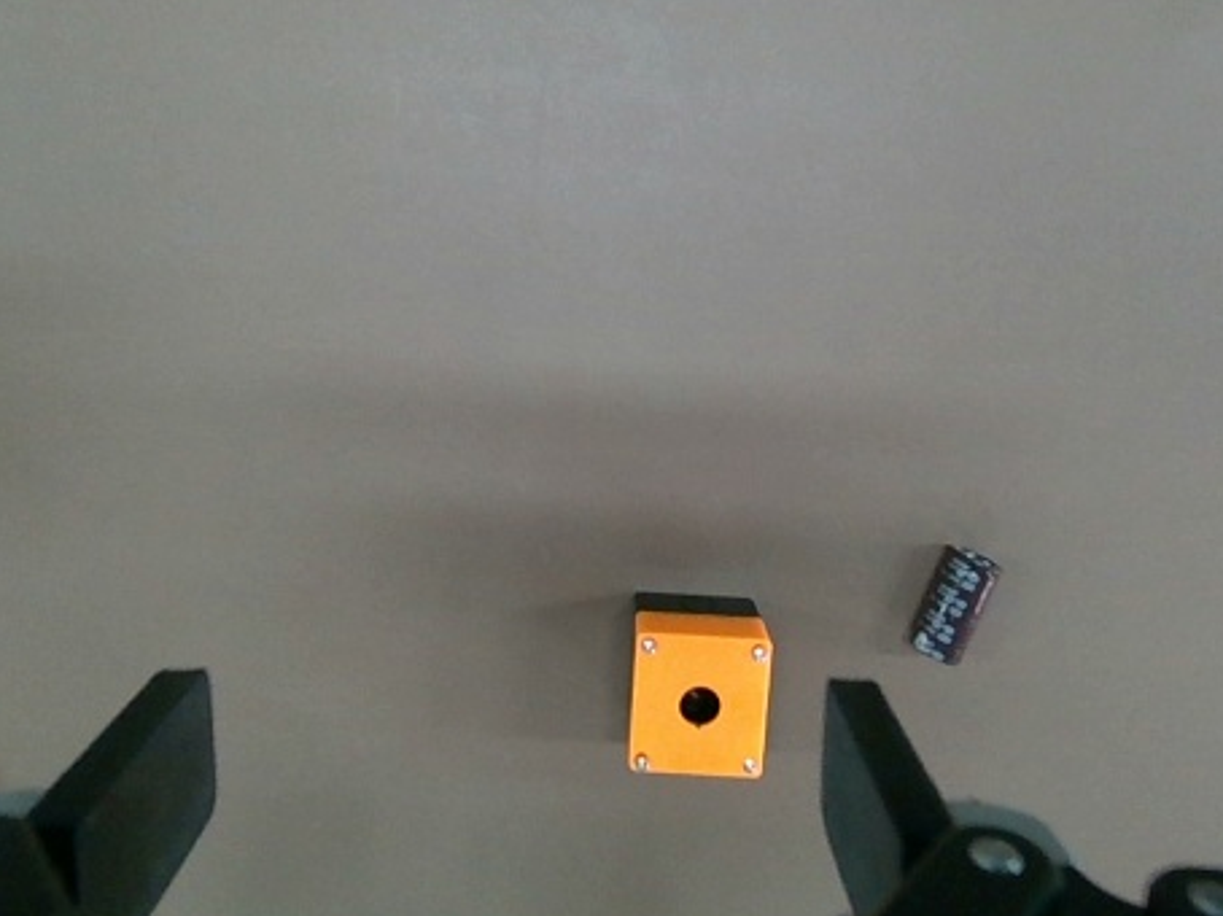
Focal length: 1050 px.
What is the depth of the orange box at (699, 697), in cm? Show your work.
Real size ~ 9.5 cm
Endpoints: (696, 775), (705, 597)
Size in the image = sqrt((705 - 696)**2 + (775 - 597)**2) = 178 px
Distance from the camera = focal length * real size / size in the image = 1050 * 9.5 / 178 = 56.0 cm
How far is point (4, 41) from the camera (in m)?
0.582
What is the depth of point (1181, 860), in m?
0.626
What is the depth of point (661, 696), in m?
0.559
